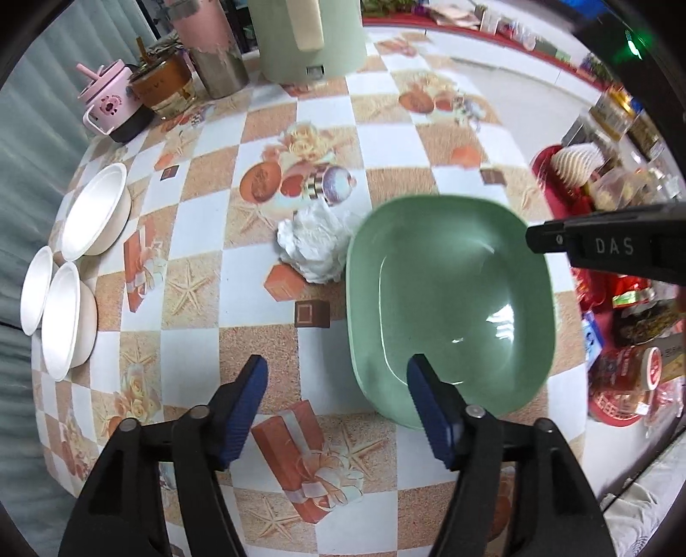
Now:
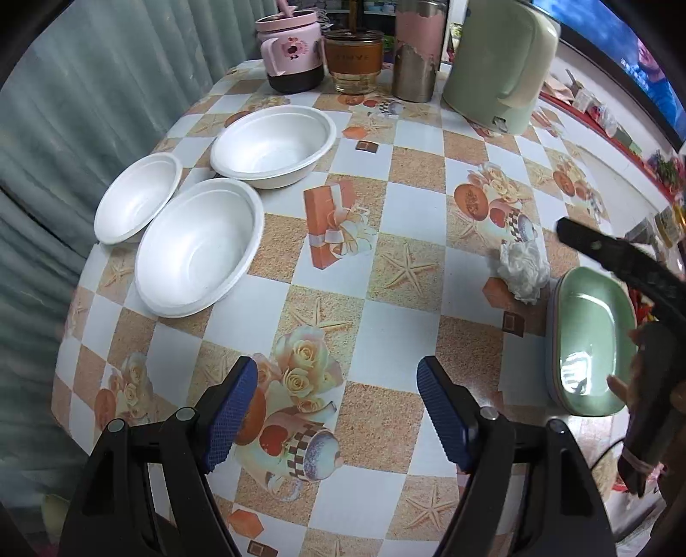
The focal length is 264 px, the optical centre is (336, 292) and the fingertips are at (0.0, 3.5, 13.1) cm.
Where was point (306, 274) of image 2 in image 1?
[127, 319]
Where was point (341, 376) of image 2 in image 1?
[159, 402]
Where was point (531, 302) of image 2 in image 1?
[333, 279]
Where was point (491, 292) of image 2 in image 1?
[275, 284]
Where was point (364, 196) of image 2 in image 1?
[159, 228]
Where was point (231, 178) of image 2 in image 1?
[68, 262]
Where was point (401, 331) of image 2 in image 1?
[191, 352]
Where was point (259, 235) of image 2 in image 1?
[77, 307]
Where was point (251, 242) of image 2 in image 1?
[75, 313]
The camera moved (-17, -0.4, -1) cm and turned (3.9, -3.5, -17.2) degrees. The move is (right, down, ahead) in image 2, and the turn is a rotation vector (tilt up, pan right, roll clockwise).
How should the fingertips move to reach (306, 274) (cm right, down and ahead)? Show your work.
Same point in image 1: (127, 319)
Lens distortion: too large to triangulate
Depth: about 22.1 cm
Right of the camera = (x - centre x) * depth / focal length = (306 - 336) * 22.1 / 264 = -2.5 cm
Down from the camera = (y - centre y) * depth / focal length = (274 - 292) * 22.1 / 264 = -1.5 cm
From the fingertips = (right, down, depth) - fingertips = (-2.5, -1.5, 22.1) - (0.0, 3.5, 13.1) = (-2.5, -5.0, 9.0) cm
Is that point where the fingertips would close? no
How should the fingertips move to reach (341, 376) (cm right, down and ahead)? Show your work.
Same point in image 1: (159, 402)
Lens distortion: too large to triangulate
Depth: about 19.1 cm
Right of the camera: about 0.3 cm
Down from the camera: about 6.3 cm
From the fingertips = (right, down, depth) - fingertips = (0.3, 6.3, 19.1) - (0.0, 3.5, 13.1) = (0.3, 2.8, 6.0) cm
Is that point where the fingertips would close? no
